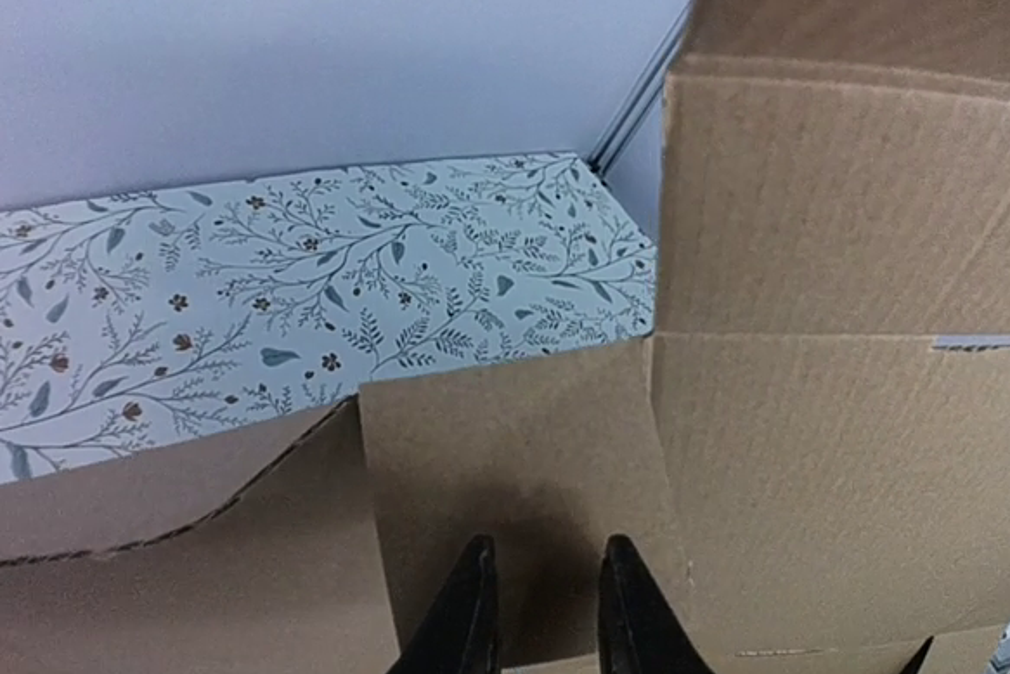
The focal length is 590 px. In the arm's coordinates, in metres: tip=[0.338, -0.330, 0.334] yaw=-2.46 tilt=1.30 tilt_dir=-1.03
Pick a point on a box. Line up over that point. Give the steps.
Box: at (834, 170)
Going straight down, the gripper lands at: (544, 566)
Error right in the image ~ 0.005 m
Error up in the image ~ 0.030 m
Image right, in the arm's axes = (cos(yaw), sin(yaw)) = (cos(-2.46), sin(-2.46)) = (-0.777, -0.630)
Image up, in the arm's axes = (-sin(yaw), cos(yaw)) = (0.630, -0.777)
Move = error right * image right + error up * image up = 0.005 * (-0.777, -0.630) + 0.030 * (0.630, -0.777) = (0.015, -0.026) m
New position = tip + move = (0.338, -0.330) + (0.015, -0.026) = (0.353, -0.356) m
Length of the move = sqrt(0.015**2 + (-0.026)**2) = 0.030 m
Lined up already (within 0.02 m)? 0.030 >= 0.02, so no
